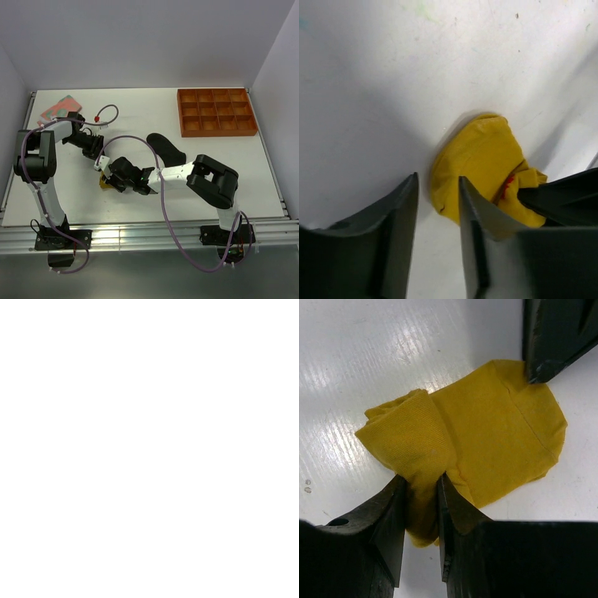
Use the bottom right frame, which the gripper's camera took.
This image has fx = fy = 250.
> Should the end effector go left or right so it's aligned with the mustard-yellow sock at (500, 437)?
Going by the photo, right.
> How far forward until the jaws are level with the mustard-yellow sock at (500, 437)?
2.7 cm from the fingertips.
